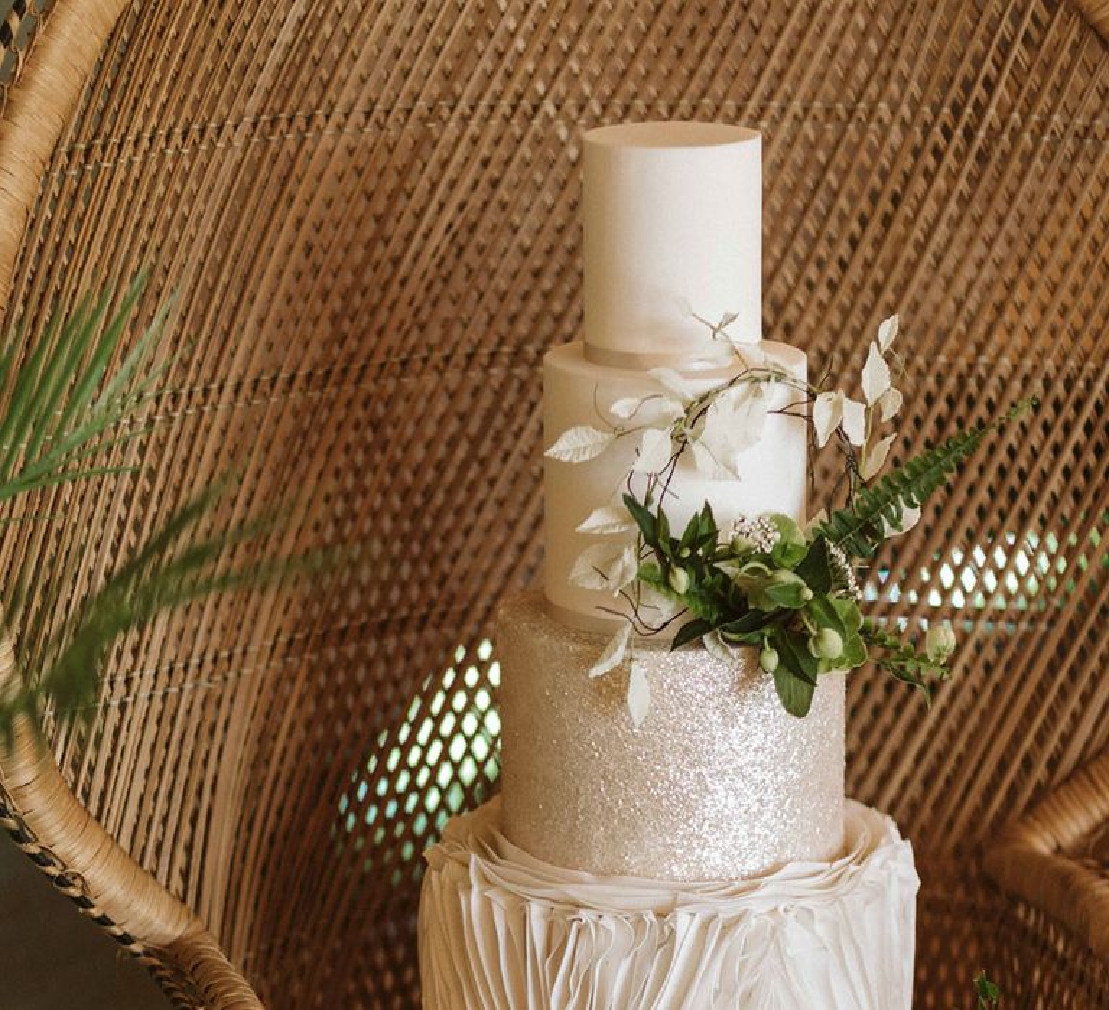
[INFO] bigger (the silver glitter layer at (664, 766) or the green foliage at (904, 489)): The silver glitter layer
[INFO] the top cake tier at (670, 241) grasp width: 0.10 meters
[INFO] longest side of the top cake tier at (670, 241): 0.14 meters
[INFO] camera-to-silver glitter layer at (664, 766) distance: 1.39 meters
